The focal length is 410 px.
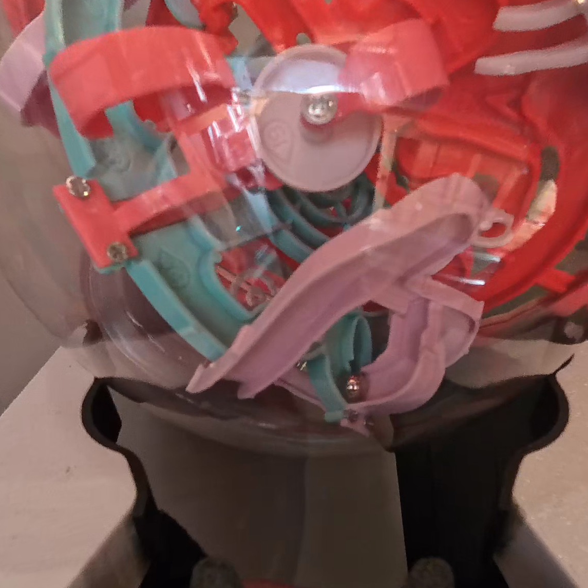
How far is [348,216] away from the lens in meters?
0.072

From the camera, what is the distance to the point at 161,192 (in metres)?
0.068

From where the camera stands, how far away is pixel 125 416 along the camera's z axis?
170 mm

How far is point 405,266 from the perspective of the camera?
0.214 ft

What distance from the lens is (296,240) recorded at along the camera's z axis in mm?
68

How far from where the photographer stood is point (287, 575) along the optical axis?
0.174 m

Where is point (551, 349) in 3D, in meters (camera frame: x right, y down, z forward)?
(0.052, 0.012, 0.078)

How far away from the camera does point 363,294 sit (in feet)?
0.234

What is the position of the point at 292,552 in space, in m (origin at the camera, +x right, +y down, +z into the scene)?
(0.000, 0.121, 0.178)

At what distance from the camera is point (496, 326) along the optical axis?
7.2 centimetres

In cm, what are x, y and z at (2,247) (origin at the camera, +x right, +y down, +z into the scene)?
(-10.1, -1.4, 15.8)

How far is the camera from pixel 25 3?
7.2 centimetres
